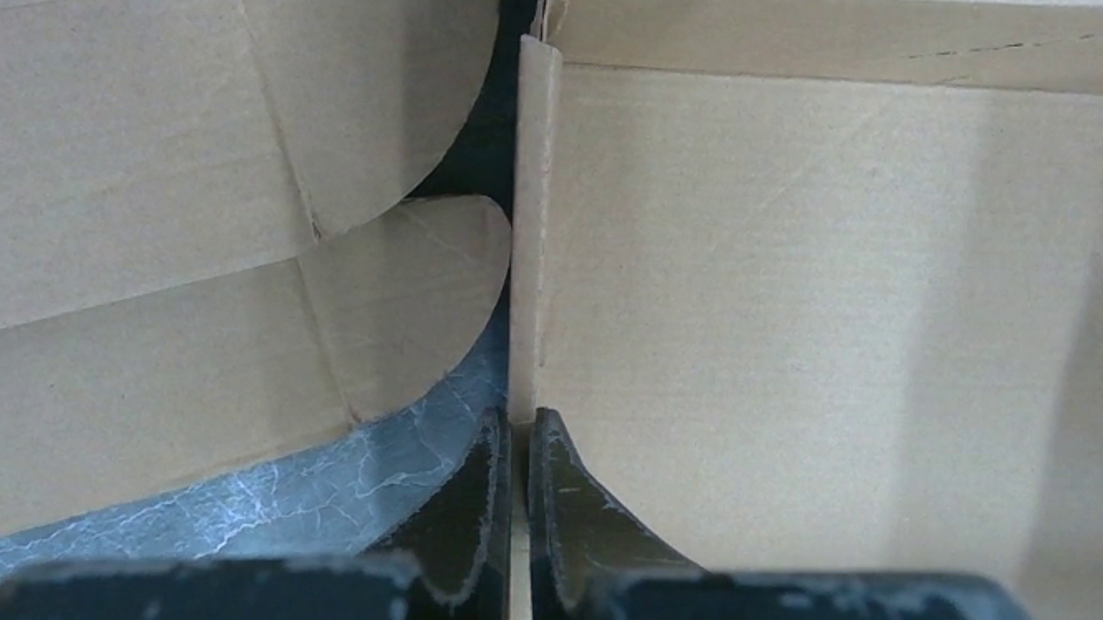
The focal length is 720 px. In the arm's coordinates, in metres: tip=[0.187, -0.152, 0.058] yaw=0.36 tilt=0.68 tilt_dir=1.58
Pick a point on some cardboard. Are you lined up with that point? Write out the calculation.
Cardboard: pixel (15, 426)
Where the gripper would land if it went straight down: (474, 360)
Error right in the image ≈ -0.109 m
Error up in the image ≈ -0.005 m
Image right, in the arm's axes = (cos(yaw), sin(yaw)) = (cos(0.36), sin(0.36)) = (0.936, 0.352)
Image up, in the arm's axes = (-sin(yaw), cos(yaw)) = (-0.352, 0.936)
Move = error right × image right + error up × image up = -0.109 × (0.936, 0.352) + (-0.005) × (-0.352, 0.936) = (-0.100, -0.043) m
New position = tip + move = (0.187, -0.152) + (-0.100, -0.043) = (0.087, -0.195) m
Distance to move = √((-0.100)² + (-0.043)²) = 0.109 m
Lined up (within 0.02 m)? 0.109 ≥ 0.02, so no
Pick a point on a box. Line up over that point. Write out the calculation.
Box: pixel (869, 259)
Where the gripper would land if it went straight down: (474, 360)
Error right in the image ≈ 0.110 m
Error up in the image ≈ 0.025 m
Image right, in the arm's axes = (cos(yaw), sin(yaw)) = (cos(0.36), sin(0.36)) = (0.936, 0.352)
Image up, in the arm's axes = (-sin(yaw), cos(yaw)) = (-0.352, 0.936)
Move = error right × image right + error up × image up = 0.110 × (0.936, 0.352) + 0.025 × (-0.352, 0.936) = (0.094, 0.062) m
New position = tip + move = (0.187, -0.152) + (0.094, 0.062) = (0.281, -0.090) m
Distance to move = √(0.094² + 0.062²) = 0.113 m
Lined up before moving (within 0.02 m)? 0.113 ≥ 0.02, so no
